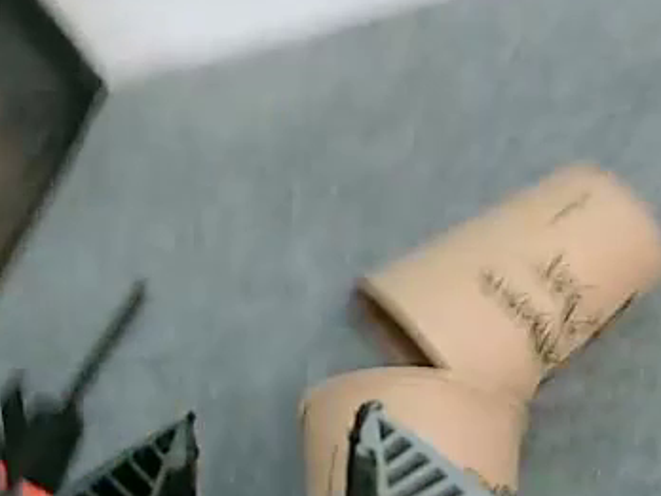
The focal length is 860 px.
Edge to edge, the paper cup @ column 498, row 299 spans 5.5 cm.
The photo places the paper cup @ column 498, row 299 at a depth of 27.3 cm.
